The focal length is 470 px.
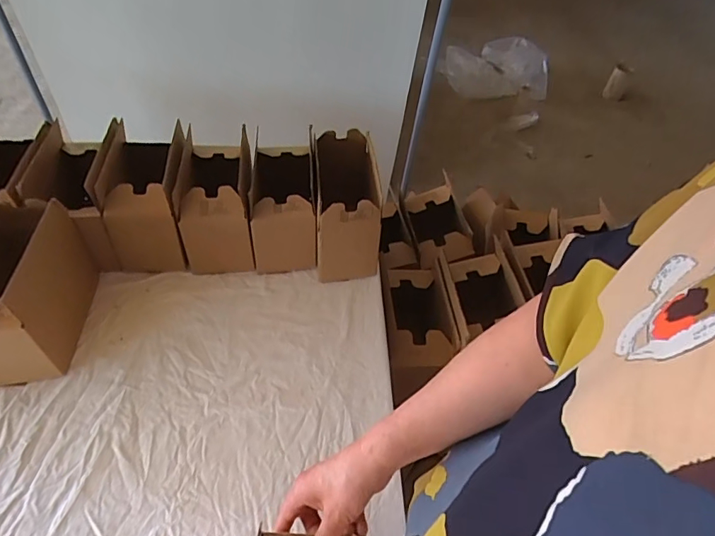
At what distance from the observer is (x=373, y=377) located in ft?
2.355

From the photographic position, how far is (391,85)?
2.700 feet

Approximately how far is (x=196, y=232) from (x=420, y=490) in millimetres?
527

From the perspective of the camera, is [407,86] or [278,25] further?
[407,86]

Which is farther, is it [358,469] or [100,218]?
[100,218]

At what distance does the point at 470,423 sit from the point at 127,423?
47.8cm

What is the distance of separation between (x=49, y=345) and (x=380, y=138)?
2.443ft

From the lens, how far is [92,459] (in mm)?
607

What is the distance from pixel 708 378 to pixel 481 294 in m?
0.757

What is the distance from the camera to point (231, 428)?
65.1 cm

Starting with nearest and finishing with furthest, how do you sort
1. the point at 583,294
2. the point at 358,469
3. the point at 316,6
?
the point at 583,294 → the point at 358,469 → the point at 316,6

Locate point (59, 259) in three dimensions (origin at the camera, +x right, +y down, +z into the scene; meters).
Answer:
(-0.438, -0.012, 0.680)

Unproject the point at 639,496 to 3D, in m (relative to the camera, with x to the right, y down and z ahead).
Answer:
(0.107, 0.087, 0.182)

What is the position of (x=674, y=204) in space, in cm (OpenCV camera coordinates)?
(18.1, -3.7, 27.2)

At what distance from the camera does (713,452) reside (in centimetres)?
16.3

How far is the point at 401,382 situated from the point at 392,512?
0.824ft

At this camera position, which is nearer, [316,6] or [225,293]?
[316,6]

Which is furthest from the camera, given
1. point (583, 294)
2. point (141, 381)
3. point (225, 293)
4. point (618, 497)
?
point (225, 293)

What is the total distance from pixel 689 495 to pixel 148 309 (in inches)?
30.10

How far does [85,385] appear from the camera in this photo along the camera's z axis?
26.49 inches

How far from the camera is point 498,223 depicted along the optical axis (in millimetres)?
1163

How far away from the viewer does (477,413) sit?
41.6 cm

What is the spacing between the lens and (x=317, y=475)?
45.7 cm
